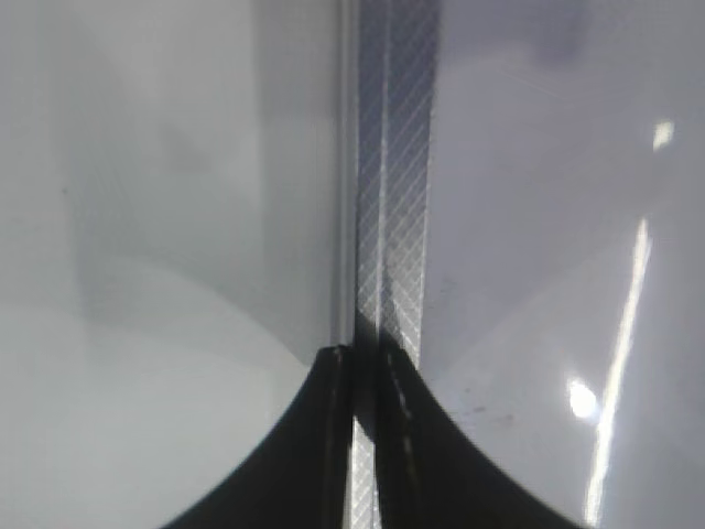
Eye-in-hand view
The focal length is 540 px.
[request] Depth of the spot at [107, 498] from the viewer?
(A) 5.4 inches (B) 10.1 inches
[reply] A
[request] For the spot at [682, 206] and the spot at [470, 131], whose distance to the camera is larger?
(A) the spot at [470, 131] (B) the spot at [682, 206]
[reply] B
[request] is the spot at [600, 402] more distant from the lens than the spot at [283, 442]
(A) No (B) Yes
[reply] B
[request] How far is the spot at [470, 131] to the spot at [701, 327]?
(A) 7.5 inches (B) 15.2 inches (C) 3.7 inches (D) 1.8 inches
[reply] C
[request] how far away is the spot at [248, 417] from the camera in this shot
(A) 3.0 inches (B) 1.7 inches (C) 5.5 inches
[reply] C
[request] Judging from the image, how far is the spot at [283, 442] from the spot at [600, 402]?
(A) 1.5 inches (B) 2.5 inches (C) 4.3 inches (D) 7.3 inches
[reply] C
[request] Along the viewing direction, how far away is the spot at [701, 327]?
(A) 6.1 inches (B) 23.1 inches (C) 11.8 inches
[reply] A
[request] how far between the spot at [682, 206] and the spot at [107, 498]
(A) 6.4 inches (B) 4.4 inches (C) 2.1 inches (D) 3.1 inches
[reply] A
